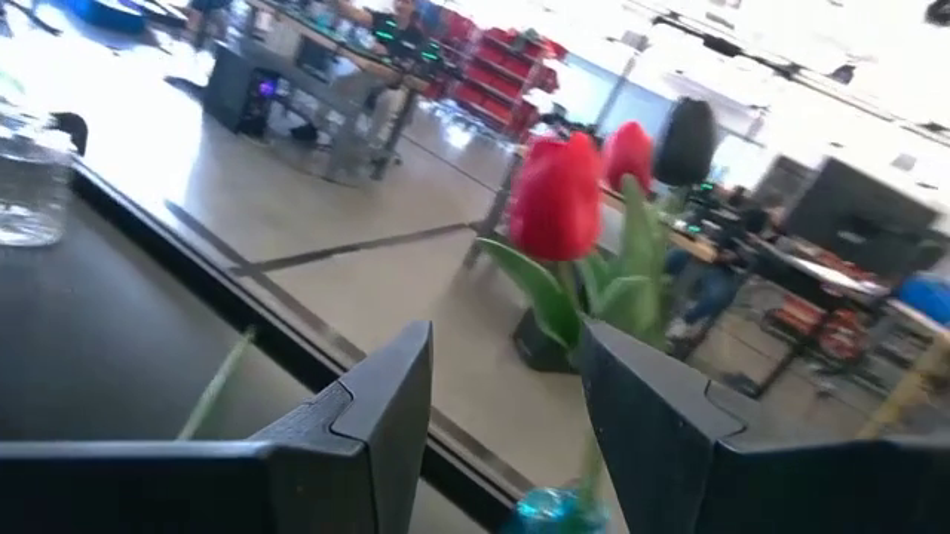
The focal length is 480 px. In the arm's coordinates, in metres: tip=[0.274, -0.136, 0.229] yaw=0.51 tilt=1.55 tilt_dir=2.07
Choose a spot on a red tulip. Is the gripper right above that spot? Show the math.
Red tulip: at (555, 193)
Going straight down, the gripper lands: below the picture
Gap right in the picture ≈ 0.007 m
Gap up in the picture ≈ 0.062 m
Picture right, in the arm's axes = (cos(yaw), sin(yaw)) = (cos(0.51), sin(0.51)) = (0.873, 0.488)
Picture up, in the arm's axes = (-sin(yaw), cos(yaw)) = (-0.488, 0.873)
Move = gap right · picture right + gap up · picture up = 0.007 · (0.873, 0.488) + 0.062 · (-0.488, 0.873) = (-0.024, 0.058) m
Target = tip + move = (0.274, -0.136) + (-0.024, 0.058) = (0.250, -0.078) m
Distance to move = √((-0.024)² + 0.058²) = 0.063 m
Lined up (within 0.02 m)? 0.063 ≥ 0.02, so no
